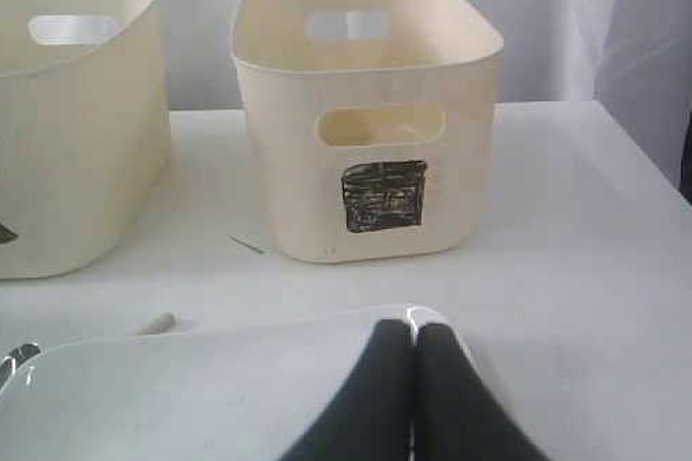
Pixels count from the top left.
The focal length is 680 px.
Figure out if the end effector must move up or down in its own image frame to point at the white plate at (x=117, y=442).

Down.

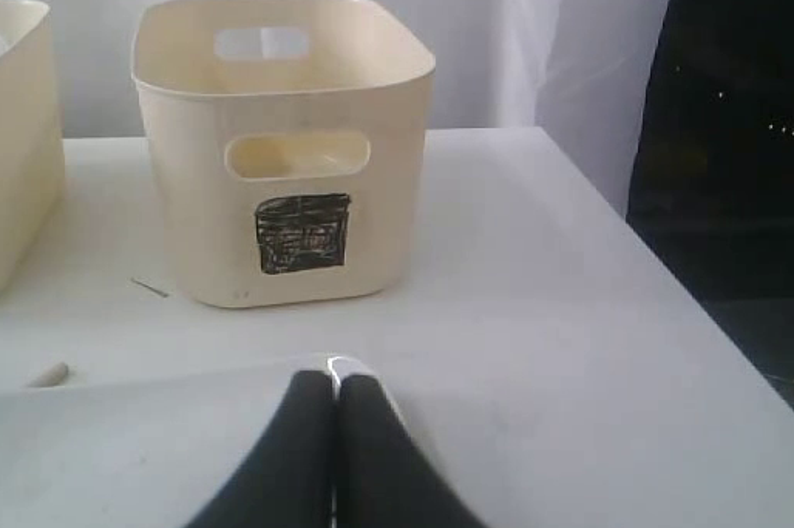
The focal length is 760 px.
Figure out if the end effector must move up or down in its own image frame to point at the white plate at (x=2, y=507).

Down.

